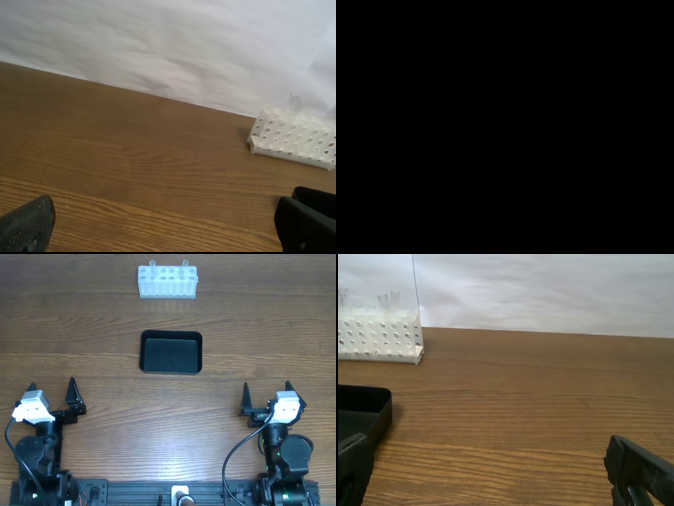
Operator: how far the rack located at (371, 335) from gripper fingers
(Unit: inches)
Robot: 17 inches
